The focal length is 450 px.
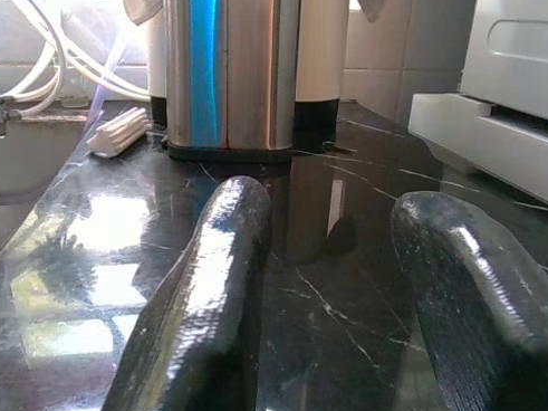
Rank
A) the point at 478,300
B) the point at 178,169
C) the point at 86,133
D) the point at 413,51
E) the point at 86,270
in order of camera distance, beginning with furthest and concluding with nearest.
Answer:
the point at 413,51 > the point at 86,133 > the point at 178,169 > the point at 86,270 > the point at 478,300

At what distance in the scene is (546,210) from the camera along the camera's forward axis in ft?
1.053

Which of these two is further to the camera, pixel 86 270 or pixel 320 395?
pixel 86 270

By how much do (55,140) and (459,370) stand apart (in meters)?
0.538

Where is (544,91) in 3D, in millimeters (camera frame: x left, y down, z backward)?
(-240, -102, -398)

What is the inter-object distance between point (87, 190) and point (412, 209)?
0.279m

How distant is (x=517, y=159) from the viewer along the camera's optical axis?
42.3 centimetres

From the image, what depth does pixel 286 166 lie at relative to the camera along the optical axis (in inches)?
15.15

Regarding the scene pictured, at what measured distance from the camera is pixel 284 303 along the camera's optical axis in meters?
0.208

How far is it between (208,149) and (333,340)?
23.2 centimetres

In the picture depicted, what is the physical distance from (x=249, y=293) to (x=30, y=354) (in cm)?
14.4

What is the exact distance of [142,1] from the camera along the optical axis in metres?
0.416

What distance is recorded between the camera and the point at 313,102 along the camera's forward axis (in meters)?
0.495

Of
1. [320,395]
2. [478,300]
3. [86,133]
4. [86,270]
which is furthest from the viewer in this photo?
[86,133]

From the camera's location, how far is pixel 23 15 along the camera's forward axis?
0.507 meters

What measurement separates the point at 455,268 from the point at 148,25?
430 millimetres

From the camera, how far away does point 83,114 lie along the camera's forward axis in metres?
0.519

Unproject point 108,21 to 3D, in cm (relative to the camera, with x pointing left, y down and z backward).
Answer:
(19.2, -21.5, -51.9)

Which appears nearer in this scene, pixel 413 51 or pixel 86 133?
pixel 86 133

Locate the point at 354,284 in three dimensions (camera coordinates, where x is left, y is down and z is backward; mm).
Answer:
(-40, 38, -223)

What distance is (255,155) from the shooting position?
15.12 inches

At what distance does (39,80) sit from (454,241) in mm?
565

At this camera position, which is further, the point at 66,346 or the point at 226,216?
the point at 66,346
